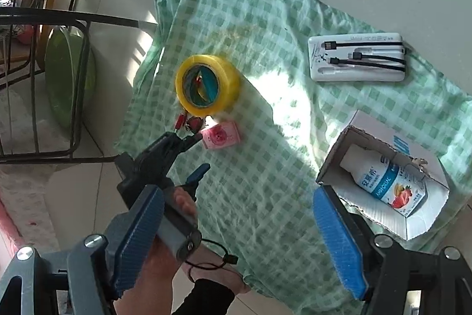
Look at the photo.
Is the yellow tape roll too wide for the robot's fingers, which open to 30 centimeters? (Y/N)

N

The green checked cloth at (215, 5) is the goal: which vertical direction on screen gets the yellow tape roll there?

up

